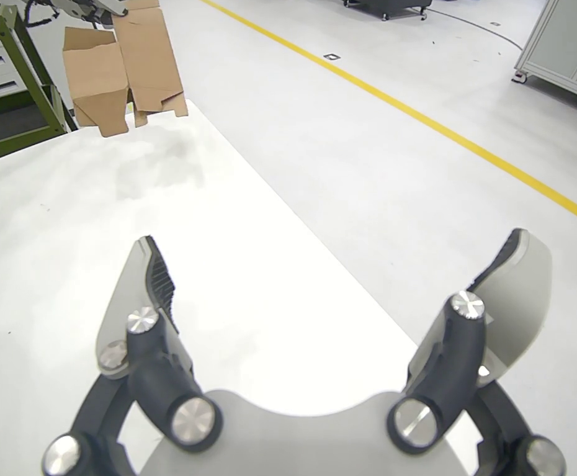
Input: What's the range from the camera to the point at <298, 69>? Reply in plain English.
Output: The camera depth at the point at <298, 69> is 7.0 feet.
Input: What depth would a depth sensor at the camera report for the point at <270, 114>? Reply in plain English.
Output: The camera is separated from the point at <270, 114> by 5.7 feet.
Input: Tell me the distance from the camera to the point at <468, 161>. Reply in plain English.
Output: The distance from the camera to the point at <468, 161> comes out to 5.2 feet.
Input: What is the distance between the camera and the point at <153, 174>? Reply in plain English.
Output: The distance between the lens and the point at <153, 174> is 1.9 feet.
